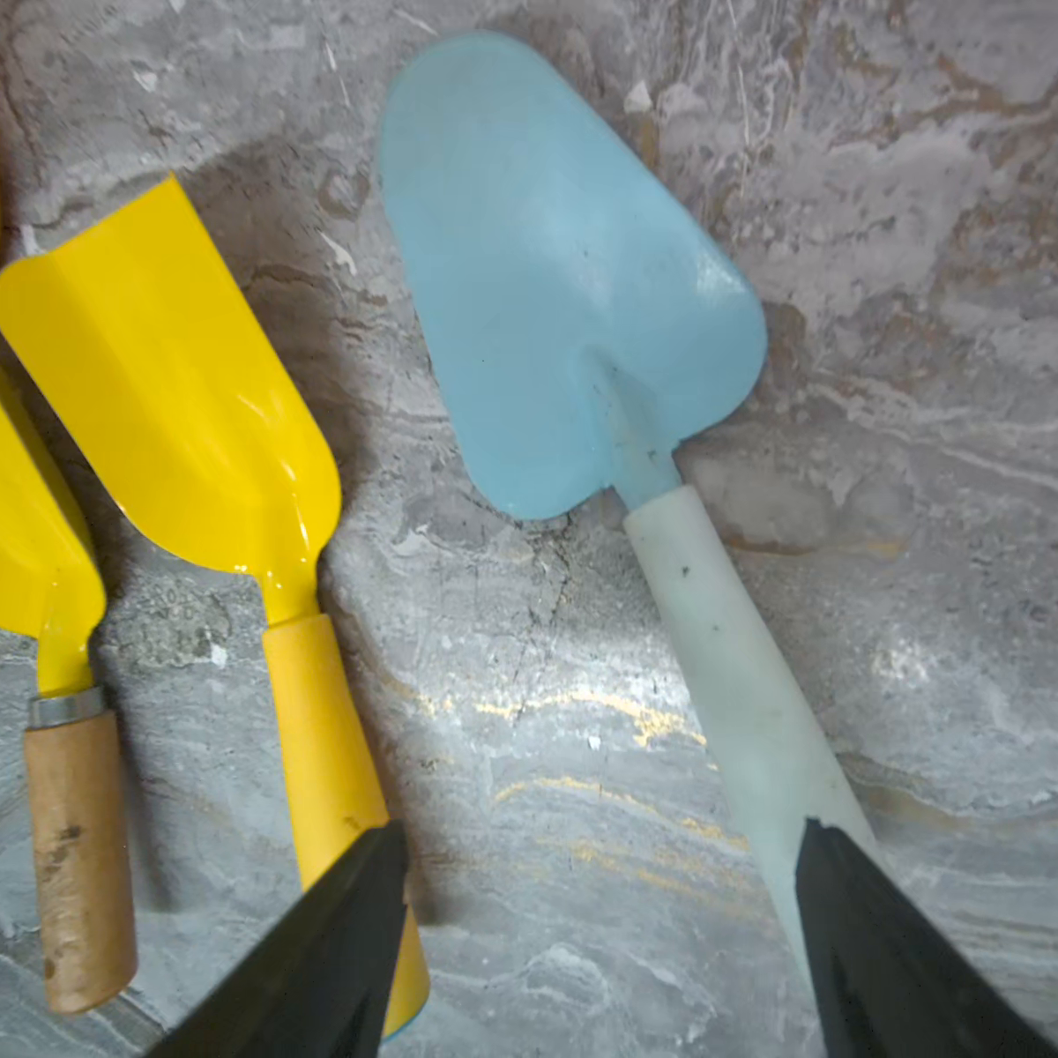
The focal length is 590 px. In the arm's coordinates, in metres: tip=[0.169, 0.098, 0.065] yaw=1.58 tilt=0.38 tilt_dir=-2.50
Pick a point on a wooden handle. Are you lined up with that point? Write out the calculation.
Wooden handle: pixel (73, 769)
Where the gripper would land: (664, 695)
Error right in the image ≈ -0.181 m
Error up in the image ≈ -0.035 m
Image right, in the arm's axes = (cos(yaw), sin(yaw)) = (cos(1.58), sin(1.58)) = (-0.009, 1.000)
Image up, in the arm's axes = (-sin(yaw), cos(yaw)) = (-1.000, -0.009)
Move = error right × image right + error up × image up = -0.181 × (-0.009, 1.000) + (-0.035) × (-1.000, -0.009) = (0.037, -0.181) m
Goal = tip + move = (0.169, 0.098) + (0.037, -0.181) = (0.206, -0.083) m
Length of the move = √(0.037² + (-0.181)²) = 0.185 m
Lined up (within 0.02 m)? 0.185 ≥ 0.02, so no
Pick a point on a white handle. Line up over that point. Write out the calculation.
White handle: pixel (767, 743)
Where the gripper would land: (664, 695)
Error right in the image ≈ 0.025 m
Error up in the image ≈ 0.005 m (as if seen from straight overhead; perspective puts the point's pixel below the landing spot)
Image right, in the arm's axes = (cos(yaw), sin(yaw)) = (cos(1.58), sin(1.58)) = (-0.009, 1.000)
Image up, in the arm's axes = (-sin(yaw), cos(yaw)) = (-1.000, -0.009)
Move = error right × image right + error up × image up = 0.025 × (-0.009, 1.000) + 0.005 × (-1.000, -0.009) = (-0.005, 0.025) m
Goal = tip + move = (0.169, 0.098) + (-0.005, 0.025) = (0.164, 0.123) m
Length of the move = √((-0.005)² + 0.025²) = 0.025 m
Lined up to begin with (within 0.02 m)? 0.025 ≥ 0.02, so no
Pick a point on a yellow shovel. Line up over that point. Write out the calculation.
Yellow shovel: pixel (126, 321)
Where the gripper would land: (664, 695)
Error right in the image ≈ -0.140 m
Error up in the image ≈ 0.088 m
Image right, in the arm's axes = (cos(yaw), sin(yaw)) = (cos(1.58), sin(1.58)) = (-0.009, 1.000)
Image up, in the arm's axes = (-sin(yaw), cos(yaw)) = (-1.000, -0.009)
Move = error right × image right + error up × image up = -0.140 × (-0.009, 1.000) + 0.088 × (-1.000, -0.009) = (-0.087, -0.141) m
Goal = tip + move = (0.169, 0.098) + (-0.087, -0.141) = (0.082, -0.043) m
Length of the move = √((-0.087)² + (-0.141)²) = 0.166 m
Lined up to begin with (within 0.02 m)? 0.166 ≥ 0.02, so no
